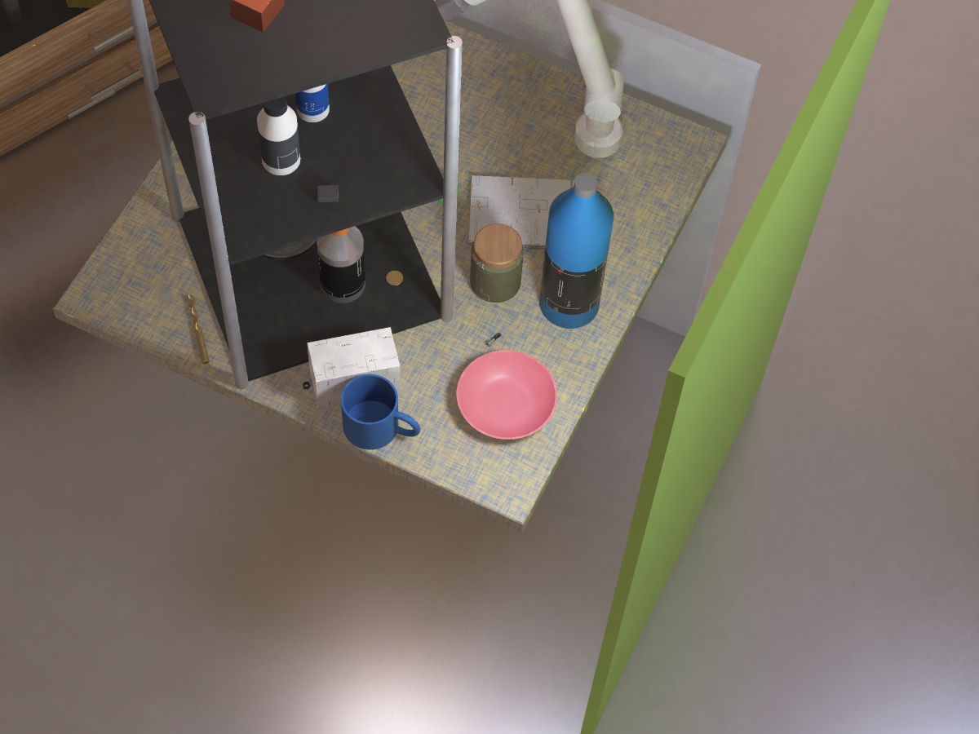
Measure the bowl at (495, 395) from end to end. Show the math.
Actual size ≈ 14.0 cm
Edge pixels: (457, 395), (556, 395)
Size in the image = 556 - 457 = 99 px
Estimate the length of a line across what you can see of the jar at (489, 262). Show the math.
Actual size ≈ 7.3 cm
Edge pixels: (470, 261), (522, 264)
Size in the image = √((522 - 470)² + (264 - 261)²) = 52 px
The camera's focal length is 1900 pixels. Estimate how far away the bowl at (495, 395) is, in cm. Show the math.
Distance = focal length × actual size / size in the image = 1900 × 14.0 / 99 = 268.7 cm
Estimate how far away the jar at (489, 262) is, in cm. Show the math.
Distance = focal length × actual size / size in the image = 1900 × 7.3 / 52 = 266.7 cm
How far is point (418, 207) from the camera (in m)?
2.842
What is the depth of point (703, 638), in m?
3.259
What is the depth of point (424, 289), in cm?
276.5
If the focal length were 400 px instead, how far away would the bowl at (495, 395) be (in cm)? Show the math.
Distance = focal length × actual size / size in the image = 400 × 14.0 / 99 = 56.6 cm
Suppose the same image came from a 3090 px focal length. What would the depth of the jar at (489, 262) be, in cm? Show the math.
Distance = focal length × actual size / size in the image = 3090 × 7.3 / 52 = 433.8 cm
